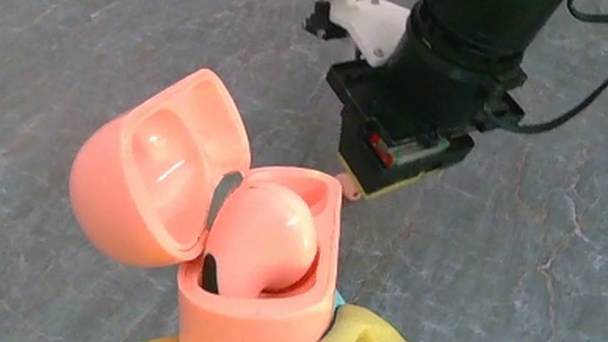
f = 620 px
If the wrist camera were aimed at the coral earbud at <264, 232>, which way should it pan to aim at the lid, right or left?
Left.
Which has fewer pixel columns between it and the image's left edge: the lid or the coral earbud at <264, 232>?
The lid.
